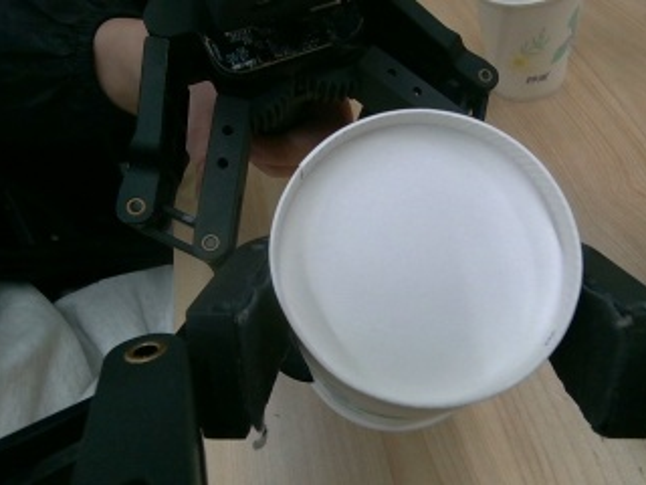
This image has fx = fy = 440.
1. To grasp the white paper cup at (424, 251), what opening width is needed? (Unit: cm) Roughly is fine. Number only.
5
